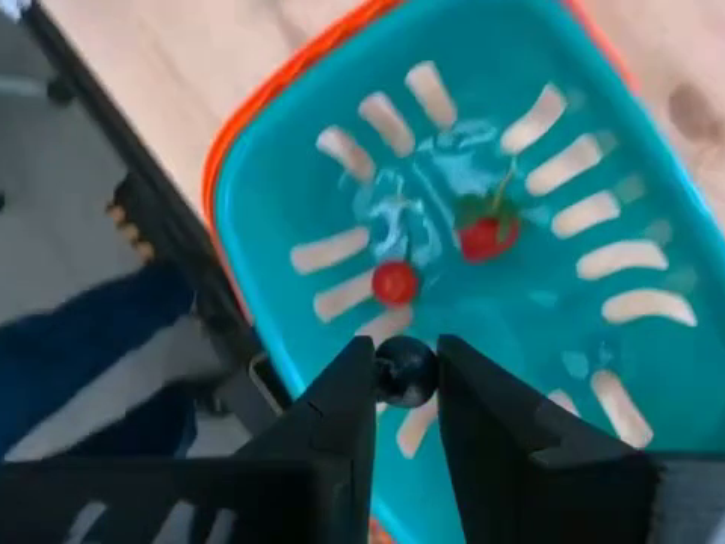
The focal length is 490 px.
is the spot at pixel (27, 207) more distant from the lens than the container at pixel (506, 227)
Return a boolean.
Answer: True
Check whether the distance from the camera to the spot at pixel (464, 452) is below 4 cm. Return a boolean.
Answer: False
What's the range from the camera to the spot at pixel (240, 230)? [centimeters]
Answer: That's 21.2 cm.
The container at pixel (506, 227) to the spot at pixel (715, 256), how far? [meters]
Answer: About 0.097 m apart.
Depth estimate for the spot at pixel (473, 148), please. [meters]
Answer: Looks like 0.267 m.
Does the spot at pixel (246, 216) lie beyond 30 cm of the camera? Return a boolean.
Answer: False
